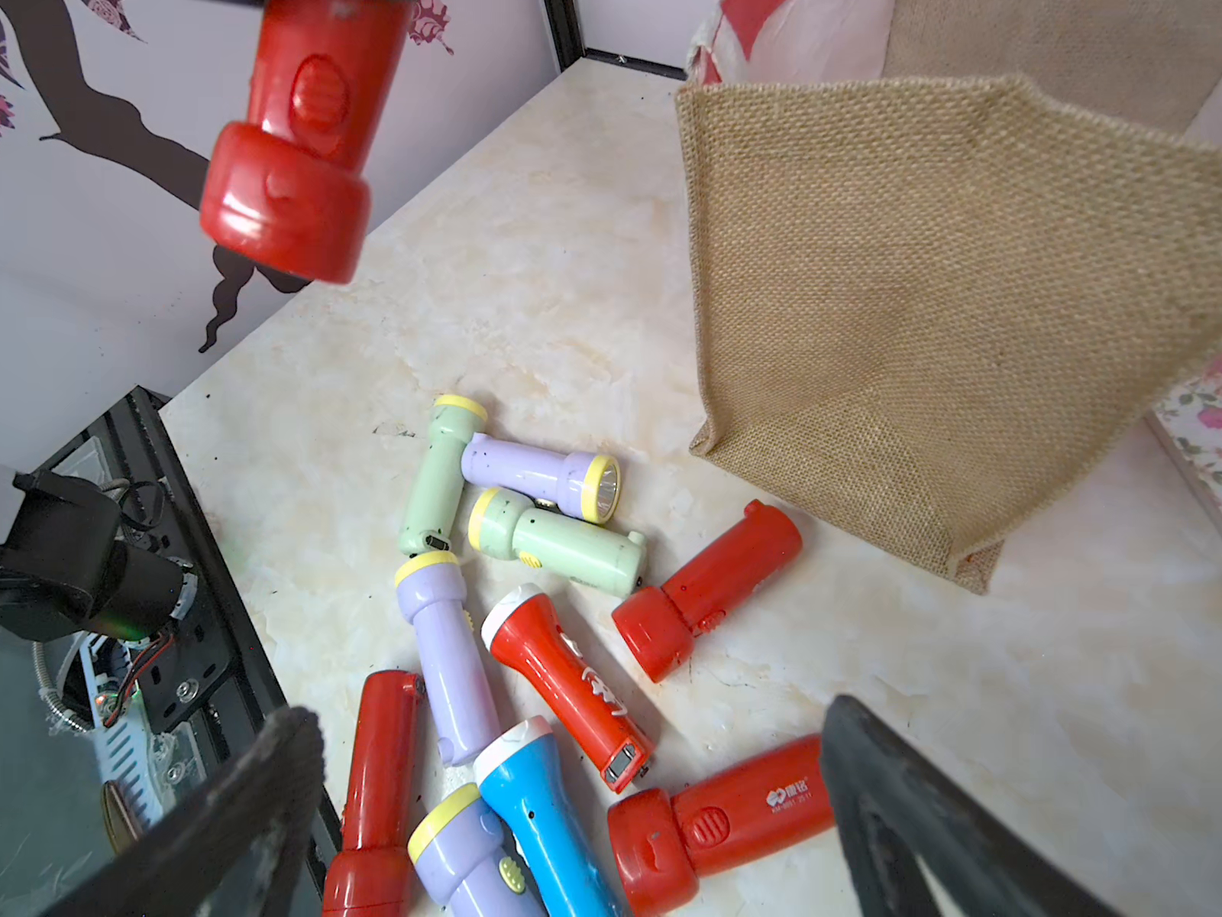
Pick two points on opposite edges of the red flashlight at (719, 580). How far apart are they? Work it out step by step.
True span ≈ 12.0 cm
Endpoints: (631, 650), (792, 523)
Span in pixels = sqrt((792 - 631)^2 + (650 - 523)^2) = 205 px
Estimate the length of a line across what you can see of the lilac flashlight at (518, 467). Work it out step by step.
True span ≈ 12.4 cm
Endpoints: (462, 454), (620, 493)
Span in pixels = sqrt((620 - 462)^2 + (493 - 454)^2) = 163 px
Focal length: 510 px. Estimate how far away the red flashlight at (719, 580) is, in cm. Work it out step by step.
Distance from the camera = focal length * true span / span in pixels = 510 * 12.0 / 205 = 29.9 cm
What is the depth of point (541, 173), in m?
0.614
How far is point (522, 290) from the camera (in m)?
0.524
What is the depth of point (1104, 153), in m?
0.138
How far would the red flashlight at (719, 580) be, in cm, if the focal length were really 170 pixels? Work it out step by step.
Distance from the camera = focal length * true span / span in pixels = 170 * 12.0 / 205 = 10.0 cm
